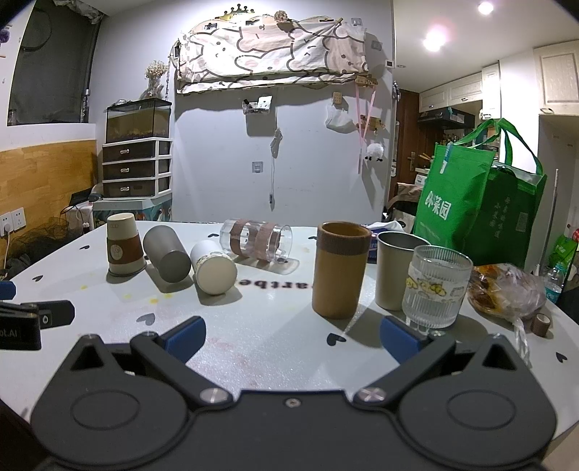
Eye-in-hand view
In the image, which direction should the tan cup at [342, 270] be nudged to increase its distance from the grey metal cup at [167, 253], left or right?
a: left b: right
b

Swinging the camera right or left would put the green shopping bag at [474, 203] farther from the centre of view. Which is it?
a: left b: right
a

